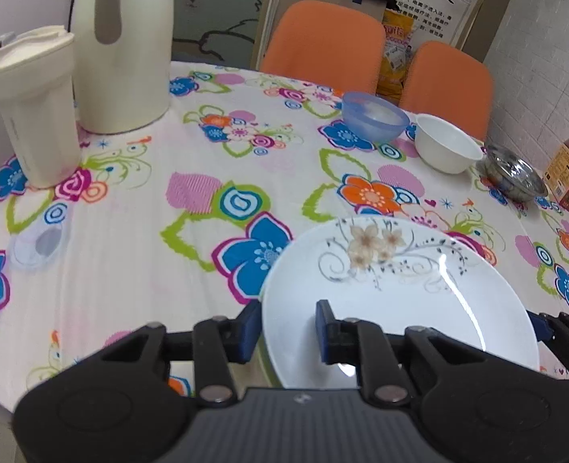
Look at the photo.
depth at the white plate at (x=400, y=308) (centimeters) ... 18.0
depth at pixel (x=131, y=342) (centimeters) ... 8.2
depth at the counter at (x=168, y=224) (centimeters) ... 22.9
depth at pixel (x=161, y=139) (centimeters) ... 30.6
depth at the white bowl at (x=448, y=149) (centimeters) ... 33.2
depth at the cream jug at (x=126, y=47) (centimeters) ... 23.2
